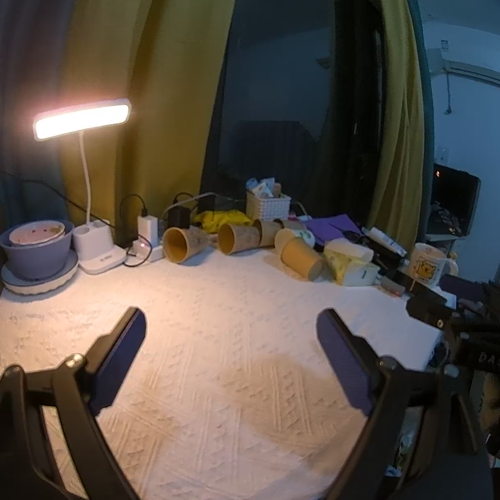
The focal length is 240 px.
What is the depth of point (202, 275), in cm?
47.1
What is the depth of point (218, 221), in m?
0.607
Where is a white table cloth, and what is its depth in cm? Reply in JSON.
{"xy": [230, 406], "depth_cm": 21.9}
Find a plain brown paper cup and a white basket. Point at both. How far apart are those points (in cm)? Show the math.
Plain brown paper cup: pixel (299, 256), depth: about 47.9 cm
White basket: pixel (267, 209), depth: about 63.5 cm
Difference in the image plane: about 12.5 cm
Depth difference = 63.5 - 47.9 = 15.6 cm
Straight-line distance = sqrt(difference in the image plane^2 + depth difference^2) = sqrt(12.5^2 + 15.6^2) = 20.0 cm
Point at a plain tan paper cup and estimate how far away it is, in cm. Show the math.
Position in the image: (181, 244)
Edge pixels: (162, 245), (207, 245)
Size in the image = 207 - 162 = 45 px
Actual size: about 9.7 cm
Distance = focal length * actual size / size in the image = 240 * 9.7 / 45 = 51.7 cm
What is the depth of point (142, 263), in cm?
47.9
